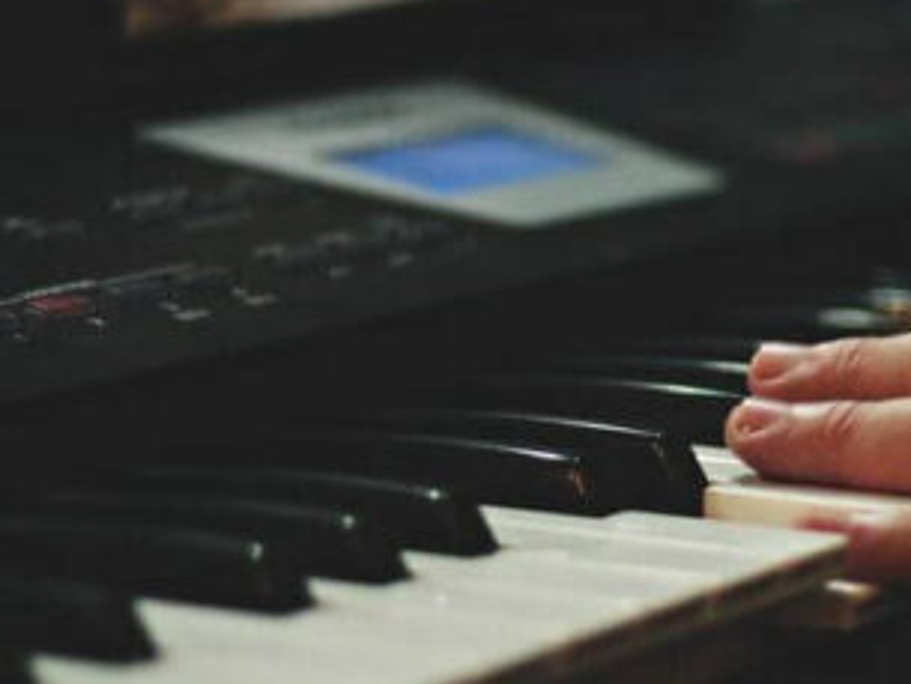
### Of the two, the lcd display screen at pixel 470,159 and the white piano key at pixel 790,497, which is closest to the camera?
The white piano key.

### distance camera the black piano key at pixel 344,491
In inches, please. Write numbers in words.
Twenty-nine inches.

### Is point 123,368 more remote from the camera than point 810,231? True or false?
False.

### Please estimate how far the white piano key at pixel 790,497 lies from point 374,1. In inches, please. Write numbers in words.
Twelve inches.

